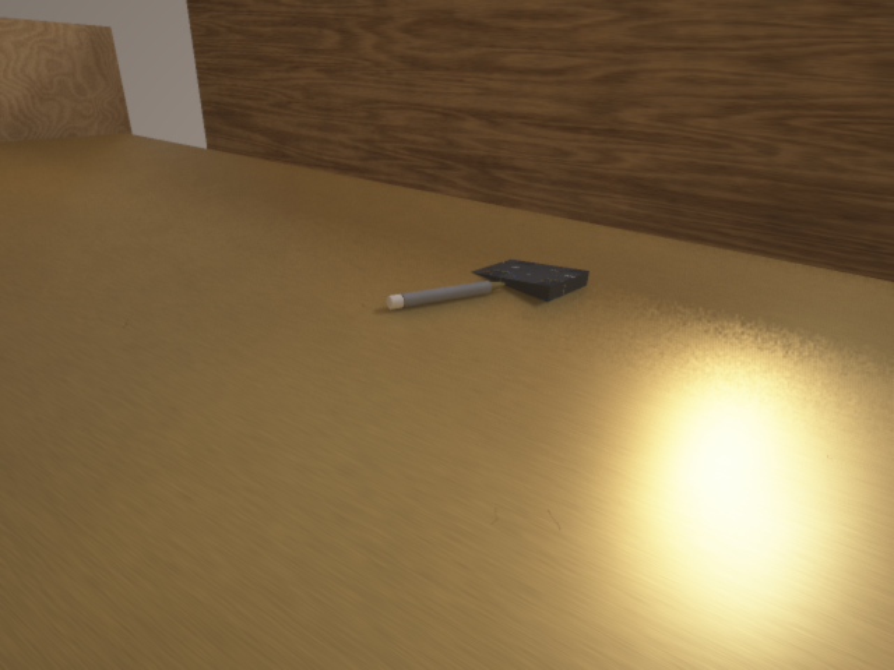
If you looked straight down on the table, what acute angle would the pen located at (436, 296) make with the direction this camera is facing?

59 degrees

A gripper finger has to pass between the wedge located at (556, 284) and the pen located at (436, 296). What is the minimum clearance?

4 mm

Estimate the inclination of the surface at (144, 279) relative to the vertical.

90 degrees

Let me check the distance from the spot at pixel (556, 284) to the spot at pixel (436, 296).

98 mm

